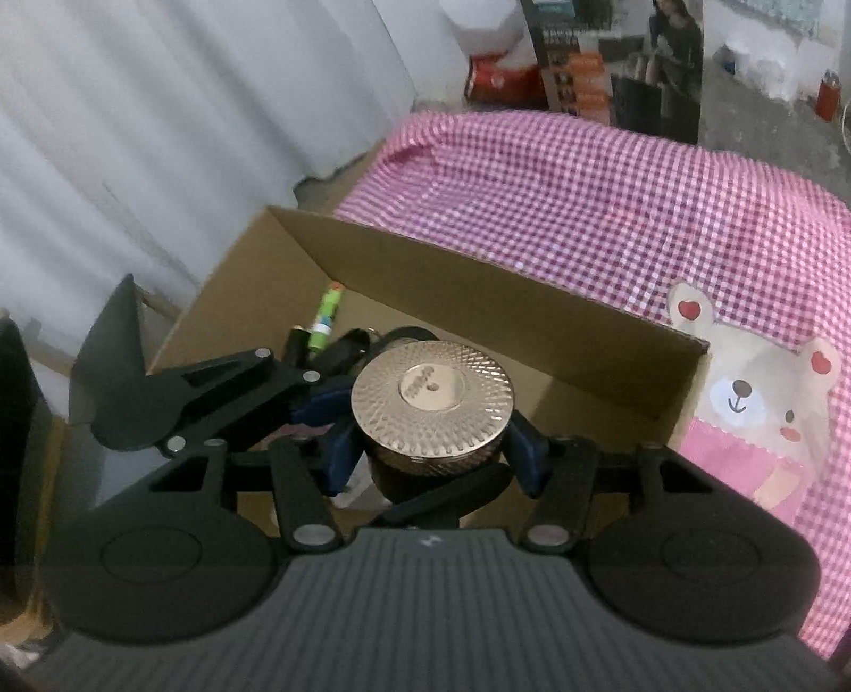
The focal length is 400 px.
Question: Distance between the cardboard box at (607, 376) and the pink checked cover at (616, 217) please
Report lengths in m.
Answer: 0.160

Question: Give me the width of the ribbed metallic lid at (426, 400), please. Report lengths in m.
Answer: 0.048

Question: What's the distance to the ribbed metallic lid at (426, 400) from the camera position? Report lengths in m.
Answer: 0.115

Question: which one is more distant the pink checked cover at (616, 217) or the cardboard box at (607, 376)
Answer: pink checked cover

Question: Estimate the real-world distance between the green marker at (320, 330) and the ribbed metallic lid at (426, 400). Report lengths in m.
Answer: 0.244

Question: What is the distance between the camera and the green marker at (320, 330)? Report lengths in m.
Answer: 0.339

